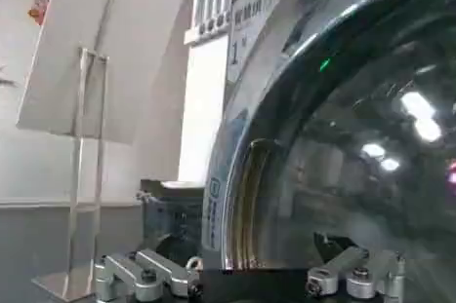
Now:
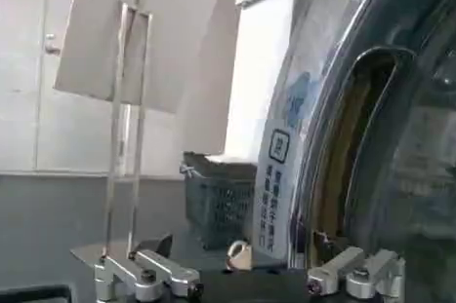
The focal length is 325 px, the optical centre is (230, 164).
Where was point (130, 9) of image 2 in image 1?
[89, 54]
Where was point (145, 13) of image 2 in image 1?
[102, 56]
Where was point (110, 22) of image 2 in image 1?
[71, 67]
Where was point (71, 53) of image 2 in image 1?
[35, 94]
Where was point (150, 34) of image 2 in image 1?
[108, 76]
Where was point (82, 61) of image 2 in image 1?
[45, 102]
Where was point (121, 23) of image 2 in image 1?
[81, 67]
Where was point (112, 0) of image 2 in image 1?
[73, 46]
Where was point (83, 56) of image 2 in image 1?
[46, 98]
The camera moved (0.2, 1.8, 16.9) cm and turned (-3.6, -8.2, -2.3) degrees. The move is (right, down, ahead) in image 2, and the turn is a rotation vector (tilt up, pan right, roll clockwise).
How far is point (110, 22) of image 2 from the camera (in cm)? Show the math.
Match in image 1: (71, 67)
Lens distortion: small
Without the rotation = (71, 67) rotated by (3.6, 8.2, 2.3) degrees = (127, 45)
Parallax in y = 45 - 22 = 23 px
Pixels from centre = 45 - 164 = -119 px
Depth = (focal length * move down - pixels from centre * move ahead) / parallax = (325 * 1.8 - (-119) * 16.9) / 23 = (585 - (-2011.1)) / 23 = 2596.1 / 23 = 112.9 cm
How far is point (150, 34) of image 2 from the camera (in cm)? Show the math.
Match in image 1: (108, 76)
Lens distortion: small
Without the rotation = (108, 76) rotated by (3.6, 8.2, 2.3) degrees = (161, 54)
Parallax in y = 54 - 34 = 20 px
Pixels from centre = 54 - 164 = -110 px
Depth = (focal length * move down - pixels from centre * move ahead) / parallax = (325 * 1.8 - (-110) * 16.9) / 20 = (585 - (-1859)) / 20 = 2444 / 20 = 122.2 cm
